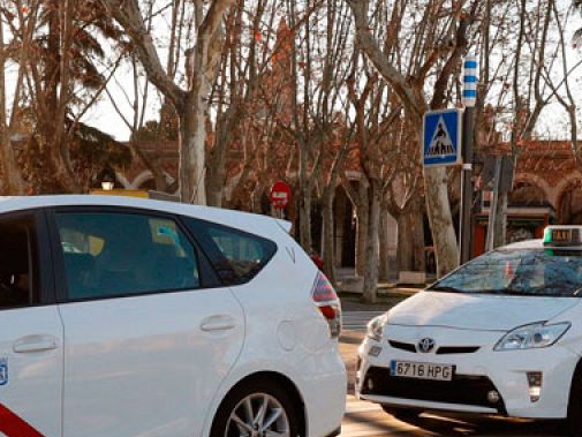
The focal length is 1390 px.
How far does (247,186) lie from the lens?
52203mm

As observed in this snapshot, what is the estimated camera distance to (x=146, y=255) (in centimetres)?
719

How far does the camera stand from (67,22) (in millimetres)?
30417

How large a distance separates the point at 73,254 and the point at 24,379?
761 mm

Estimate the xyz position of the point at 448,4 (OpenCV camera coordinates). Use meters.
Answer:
(3.31, -4.56, 31.02)

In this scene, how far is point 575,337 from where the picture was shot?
10505 millimetres

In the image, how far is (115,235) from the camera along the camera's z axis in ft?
23.3

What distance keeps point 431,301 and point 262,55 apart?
24183 mm

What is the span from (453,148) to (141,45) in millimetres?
4622

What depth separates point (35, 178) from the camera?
147 ft

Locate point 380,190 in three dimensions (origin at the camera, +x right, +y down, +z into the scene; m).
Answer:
(2.20, -0.66, 35.53)

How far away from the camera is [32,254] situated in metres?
6.70

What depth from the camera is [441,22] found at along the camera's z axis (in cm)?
3142

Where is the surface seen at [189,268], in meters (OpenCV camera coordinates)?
(-0.54, 0.26, 7.39)

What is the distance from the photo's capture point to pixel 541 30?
32875 mm

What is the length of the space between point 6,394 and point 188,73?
15756 mm
